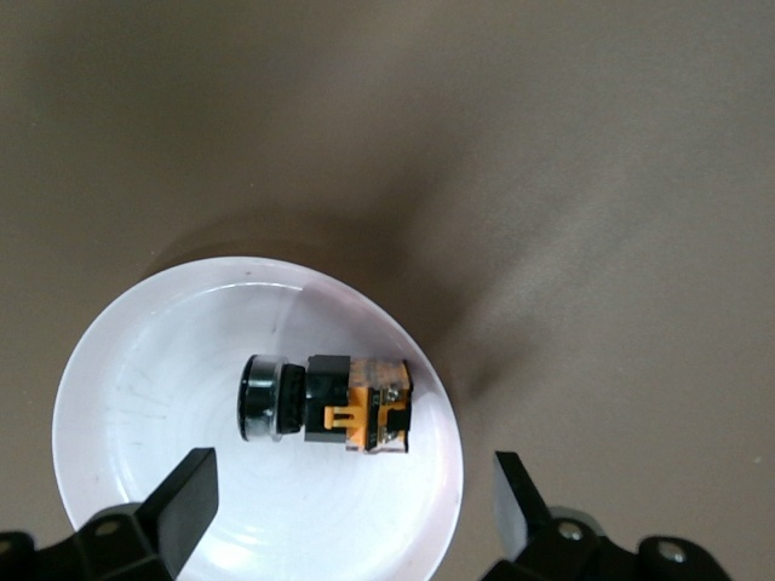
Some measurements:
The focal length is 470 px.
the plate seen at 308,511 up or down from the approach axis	Down.
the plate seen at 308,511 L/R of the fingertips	Left.
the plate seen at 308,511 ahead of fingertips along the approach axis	5.3 cm.
